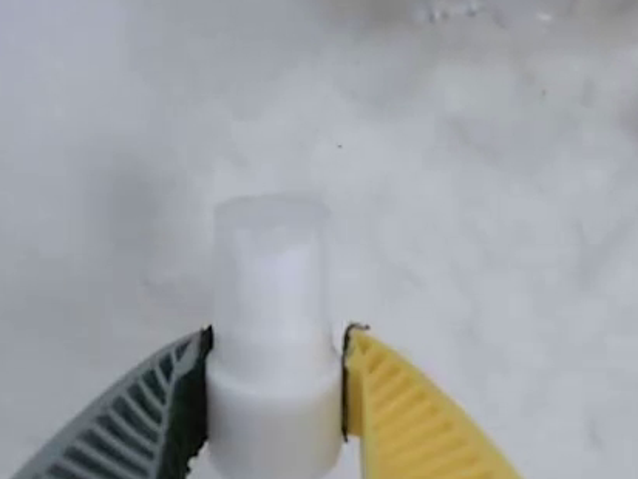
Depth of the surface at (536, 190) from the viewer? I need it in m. 0.185 m
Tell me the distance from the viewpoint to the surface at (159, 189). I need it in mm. 202 mm
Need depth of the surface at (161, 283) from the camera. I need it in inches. 7.9 in
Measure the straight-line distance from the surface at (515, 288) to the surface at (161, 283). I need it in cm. 9.8 cm
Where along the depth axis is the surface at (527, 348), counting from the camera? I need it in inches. 7.1 in
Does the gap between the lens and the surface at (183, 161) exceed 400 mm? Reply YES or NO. NO
